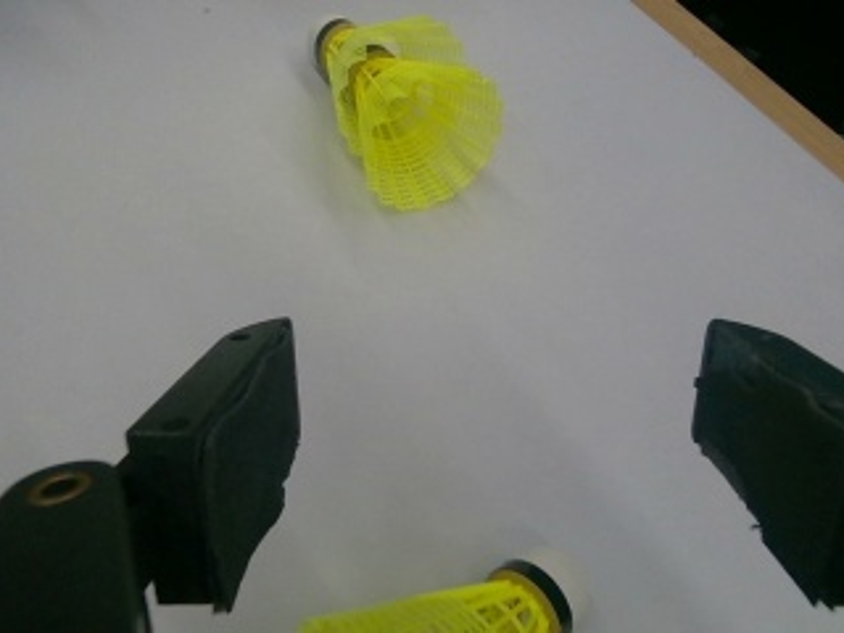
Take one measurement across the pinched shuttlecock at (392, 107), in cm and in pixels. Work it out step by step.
Actual size: about 6.3 cm
Opposite edges: (342, 127), (480, 74)
Size in pixels = sqrt((480 - 342)^2 + (127 - 74)^2) = 148 px
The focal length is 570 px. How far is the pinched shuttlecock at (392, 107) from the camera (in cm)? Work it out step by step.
Distance from the camera = focal length * actual size / size in pixels = 570 * 6.3 / 148 = 24.3 cm
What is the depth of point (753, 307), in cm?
28.0
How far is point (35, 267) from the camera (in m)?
0.193
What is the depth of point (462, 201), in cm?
26.4
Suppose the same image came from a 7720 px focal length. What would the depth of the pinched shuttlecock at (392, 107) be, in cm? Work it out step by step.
Distance from the camera = focal length * actual size / size in pixels = 7720 * 6.3 / 148 = 328.6 cm
